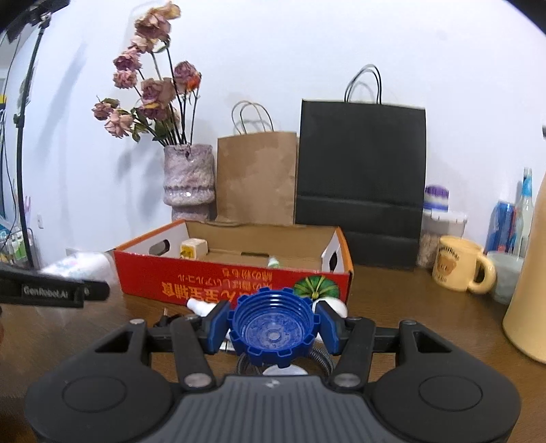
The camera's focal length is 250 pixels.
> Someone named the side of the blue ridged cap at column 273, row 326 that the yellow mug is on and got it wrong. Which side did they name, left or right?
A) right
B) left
B)
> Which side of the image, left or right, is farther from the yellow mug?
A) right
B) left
B)
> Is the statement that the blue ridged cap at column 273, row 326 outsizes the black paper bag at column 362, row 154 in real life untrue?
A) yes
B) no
A)
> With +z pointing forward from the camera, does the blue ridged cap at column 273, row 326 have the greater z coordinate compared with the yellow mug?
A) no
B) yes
A)
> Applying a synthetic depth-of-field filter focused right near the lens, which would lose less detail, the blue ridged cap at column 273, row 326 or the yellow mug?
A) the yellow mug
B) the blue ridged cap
B)
